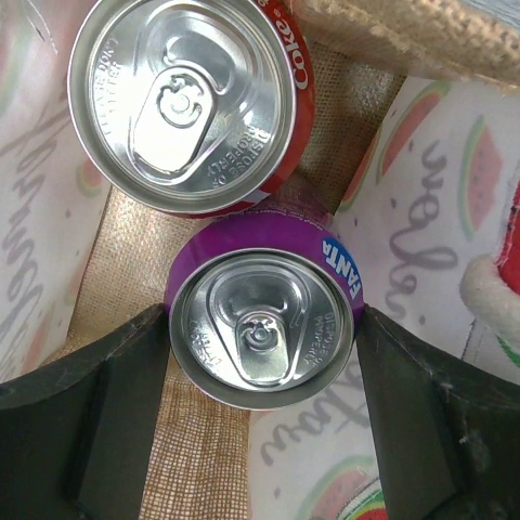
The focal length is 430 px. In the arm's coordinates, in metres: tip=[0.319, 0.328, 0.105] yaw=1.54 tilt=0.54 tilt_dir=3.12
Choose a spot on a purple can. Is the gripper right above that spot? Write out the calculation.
Purple can: pixel (264, 303)
Spot straight below the gripper: (263, 315)
Offset right in the image ≈ 0.001 m
Offset up in the image ≈ 0.014 m
Image right, in the arm's axes = (cos(yaw), sin(yaw)) = (cos(1.54), sin(1.54)) = (0.031, 1.000)
Image up, in the arm's axes = (-sin(yaw), cos(yaw)) = (-1.000, 0.031)
Move = offset right · image right + offset up · image up = 0.001 · (0.031, 1.000) + 0.014 · (-1.000, 0.031) = (-0.014, 0.001) m
New position = tip + move = (0.319, 0.328) + (-0.014, 0.001) = (0.305, 0.329) m
Distance to move = √((-0.014)² + 0.001²) = 0.014 m
Lined up (within 0.02 m)? 0.014 < 0.02, so yes
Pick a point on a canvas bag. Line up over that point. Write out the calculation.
Canvas bag: pixel (202, 432)
Spot straight below the gripper: (263, 315)
Offset right in the image ≈ -0.033 m
Offset up in the image ≈ -0.087 m
Image right, in the arm's axes = (cos(yaw), sin(yaw)) = (cos(1.54), sin(1.54)) = (0.031, 1.000)
Image up, in the arm's axes = (-sin(yaw), cos(yaw)) = (-1.000, 0.031)
Move = offset right · image right + offset up · image up = -0.033 · (0.031, 1.000) + (-0.087) · (-1.000, 0.031) = (0.086, -0.036) m
New position = tip + move = (0.319, 0.328) + (0.086, -0.036) = (0.405, 0.292) m
Distance to move = √(0.086² + (-0.036)²) = 0.093 m
Lined up to begin with (within 0.02 m)? 0.093 ≥ 0.02, so no
